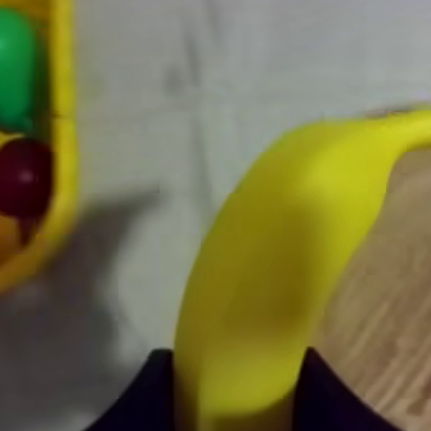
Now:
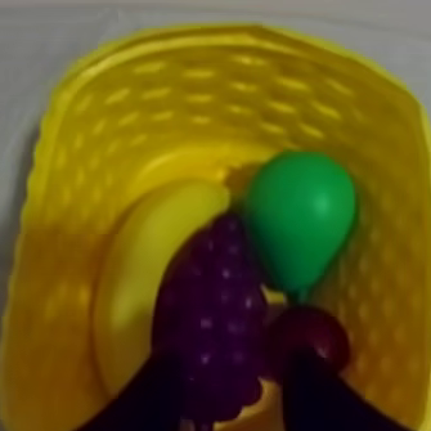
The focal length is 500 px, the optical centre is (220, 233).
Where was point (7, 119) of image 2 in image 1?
out of view
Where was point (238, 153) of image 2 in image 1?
out of view
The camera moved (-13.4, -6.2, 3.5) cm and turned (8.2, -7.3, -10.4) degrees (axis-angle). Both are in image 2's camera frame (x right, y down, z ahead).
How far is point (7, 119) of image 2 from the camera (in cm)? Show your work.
In image 1: out of view, so can't triangulate
Depth by eye ≈ 35.9 cm
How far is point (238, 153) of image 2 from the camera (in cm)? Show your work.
In image 1: out of view, so can't triangulate
Depth by eye ≈ 35.3 cm
